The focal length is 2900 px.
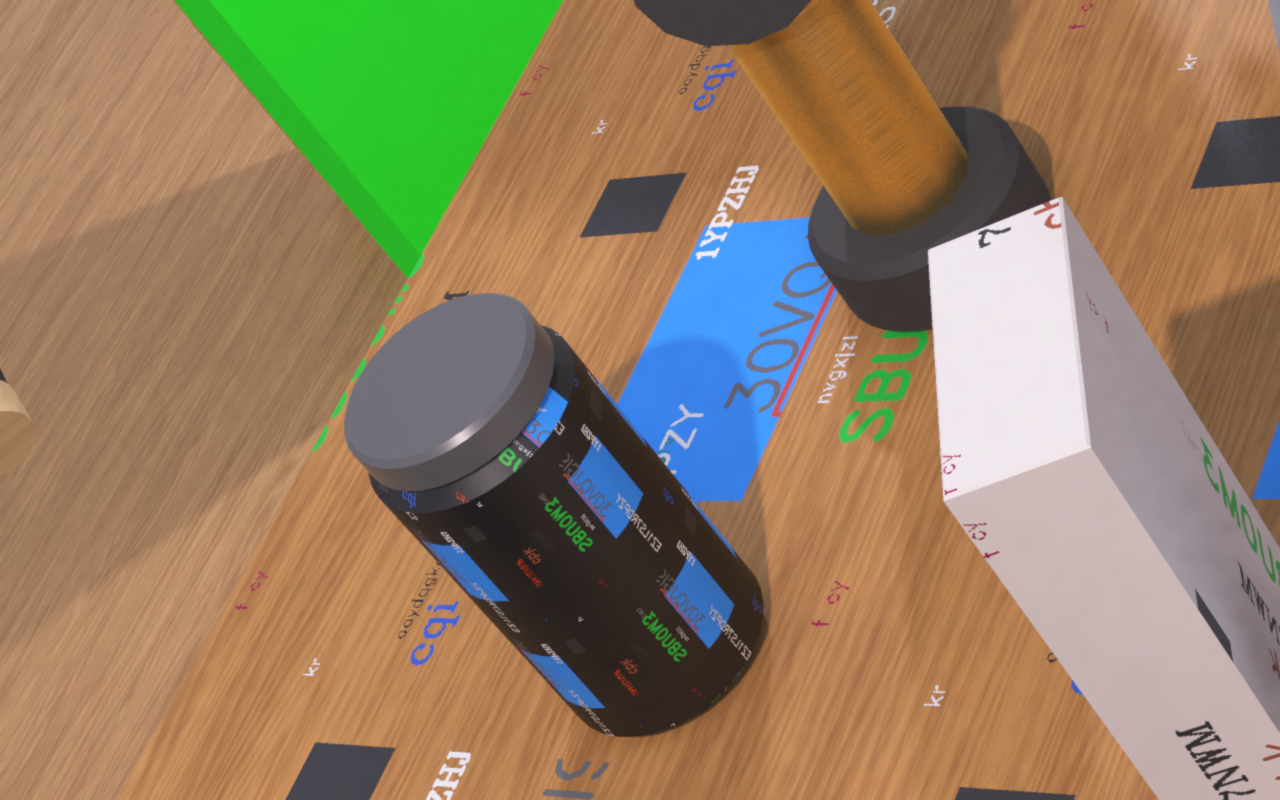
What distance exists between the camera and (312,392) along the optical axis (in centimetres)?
244.4

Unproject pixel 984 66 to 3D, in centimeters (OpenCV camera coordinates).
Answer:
(13.0, -12.6, 109.5)

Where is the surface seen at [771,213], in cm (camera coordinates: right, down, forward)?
(5.0, -7.1, 110.4)

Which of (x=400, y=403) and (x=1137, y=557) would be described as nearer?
(x=1137, y=557)

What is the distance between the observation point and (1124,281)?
976 millimetres

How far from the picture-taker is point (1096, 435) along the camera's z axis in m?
0.68

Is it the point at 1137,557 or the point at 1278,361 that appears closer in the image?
the point at 1137,557

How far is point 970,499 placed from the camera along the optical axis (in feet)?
2.25

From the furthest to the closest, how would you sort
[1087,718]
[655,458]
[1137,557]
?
1. [655,458]
2. [1087,718]
3. [1137,557]

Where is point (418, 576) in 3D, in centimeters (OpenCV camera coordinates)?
(-8.2, 6.5, 107.1)

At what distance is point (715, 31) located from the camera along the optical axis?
0.93m

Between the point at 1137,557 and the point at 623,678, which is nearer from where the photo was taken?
the point at 1137,557

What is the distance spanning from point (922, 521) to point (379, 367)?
0.19m

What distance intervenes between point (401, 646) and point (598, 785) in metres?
0.13

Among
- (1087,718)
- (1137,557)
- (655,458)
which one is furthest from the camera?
(655,458)

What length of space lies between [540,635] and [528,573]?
0.03 m

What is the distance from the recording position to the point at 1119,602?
2.330ft

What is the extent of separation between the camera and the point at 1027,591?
708 mm

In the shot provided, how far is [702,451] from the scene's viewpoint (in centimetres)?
103.3

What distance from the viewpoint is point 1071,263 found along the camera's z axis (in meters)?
0.72

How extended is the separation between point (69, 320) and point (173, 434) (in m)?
0.28

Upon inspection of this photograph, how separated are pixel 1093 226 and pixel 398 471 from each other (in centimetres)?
27.7

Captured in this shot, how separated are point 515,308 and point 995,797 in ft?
0.68
